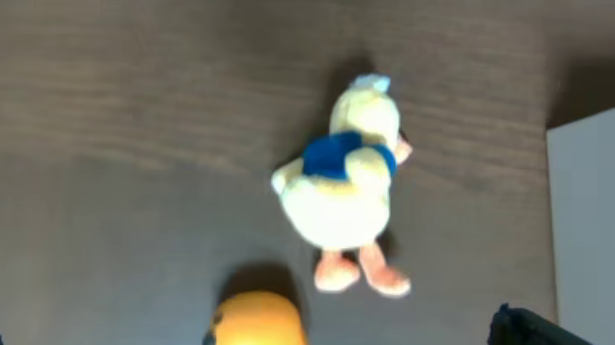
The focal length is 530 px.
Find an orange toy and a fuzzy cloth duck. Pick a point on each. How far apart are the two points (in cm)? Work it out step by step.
Orange toy: at (255, 342), depth ~ 32.6 cm
Fuzzy cloth duck: at (330, 184), depth ~ 33.7 cm
Offset across the image ~ 10.9 cm
Depth offset = 33.7 - 32.6 = 1.1 cm
Straight-line distance = sqrt(offset across the image**2 + depth offset**2) = sqrt(10.9**2 + 1.1**2) = 11.0 cm
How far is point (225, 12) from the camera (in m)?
0.42
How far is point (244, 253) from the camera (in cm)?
39.4
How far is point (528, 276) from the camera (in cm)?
38.3
